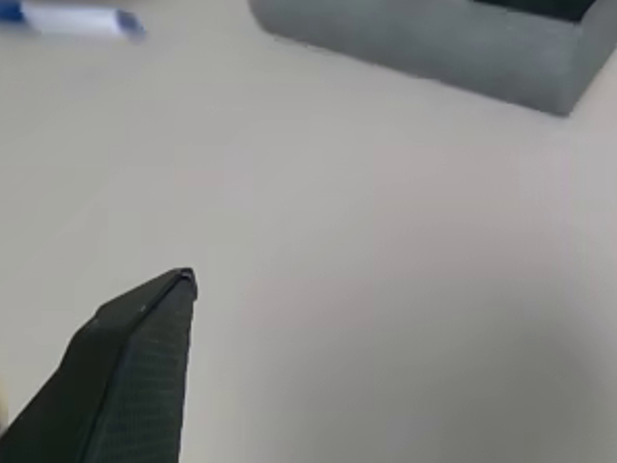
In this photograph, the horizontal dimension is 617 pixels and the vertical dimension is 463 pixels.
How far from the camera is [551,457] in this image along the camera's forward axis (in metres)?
0.236

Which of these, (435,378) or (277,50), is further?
(277,50)

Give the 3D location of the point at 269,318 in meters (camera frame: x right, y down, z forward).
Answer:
(-0.013, 0.031, 0.291)

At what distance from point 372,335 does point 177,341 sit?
0.525 feet

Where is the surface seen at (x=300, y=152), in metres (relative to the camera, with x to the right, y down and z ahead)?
(-0.002, -0.032, 0.330)

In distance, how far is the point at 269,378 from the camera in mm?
278

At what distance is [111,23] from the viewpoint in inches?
15.75

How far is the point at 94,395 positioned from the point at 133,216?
247mm

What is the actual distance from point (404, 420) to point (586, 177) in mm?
108

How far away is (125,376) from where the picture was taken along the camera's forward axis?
10.1 centimetres

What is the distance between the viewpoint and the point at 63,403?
94mm

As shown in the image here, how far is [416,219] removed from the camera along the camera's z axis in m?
0.296

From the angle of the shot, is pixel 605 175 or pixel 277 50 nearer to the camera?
pixel 605 175

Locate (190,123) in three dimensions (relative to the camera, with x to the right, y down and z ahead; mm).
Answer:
(-50, -46, 357)

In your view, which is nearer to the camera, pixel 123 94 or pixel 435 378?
pixel 435 378

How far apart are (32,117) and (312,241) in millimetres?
165

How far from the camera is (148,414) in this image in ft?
0.349

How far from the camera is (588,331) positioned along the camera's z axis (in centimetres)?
25.4

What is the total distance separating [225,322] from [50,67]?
0.184 metres

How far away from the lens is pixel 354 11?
0.343 metres

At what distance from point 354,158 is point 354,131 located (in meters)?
0.014
